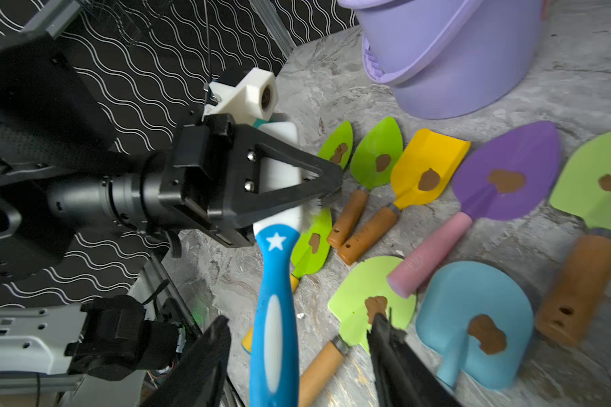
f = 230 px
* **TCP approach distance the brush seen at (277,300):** 1.8 cm.
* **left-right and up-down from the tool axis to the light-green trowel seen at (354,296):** Right 6.2 cm; down 12.3 cm.
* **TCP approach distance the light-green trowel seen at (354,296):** 12.5 cm.
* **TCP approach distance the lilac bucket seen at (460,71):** 20.6 cm.
